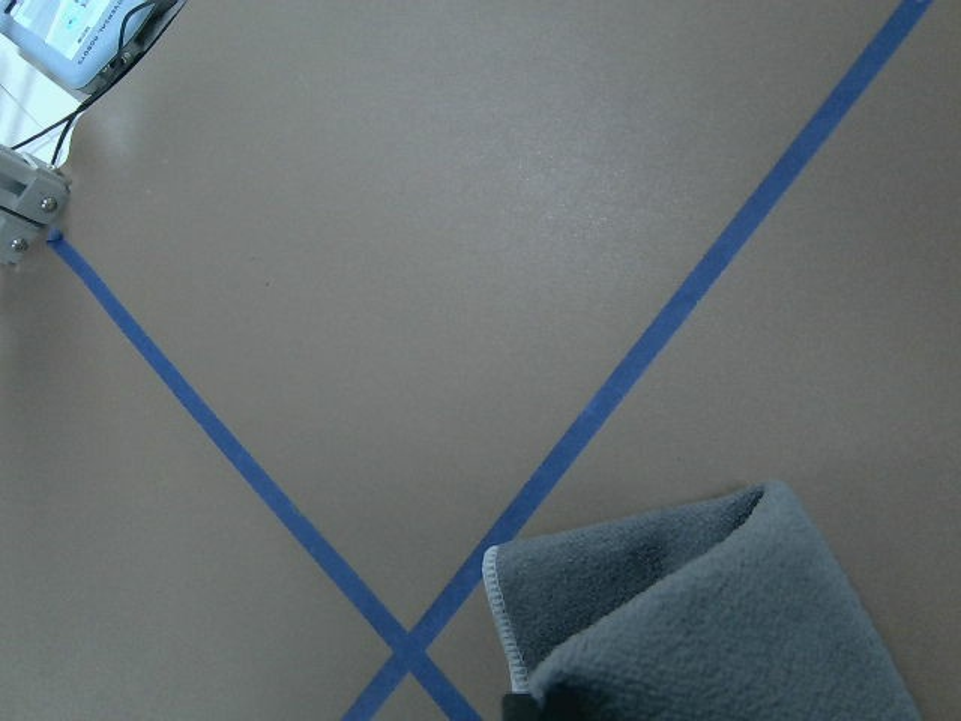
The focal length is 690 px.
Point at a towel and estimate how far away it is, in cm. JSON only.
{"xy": [709, 609], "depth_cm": 19.6}
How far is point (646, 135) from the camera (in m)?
0.306
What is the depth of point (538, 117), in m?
0.332
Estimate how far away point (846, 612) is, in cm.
21.2
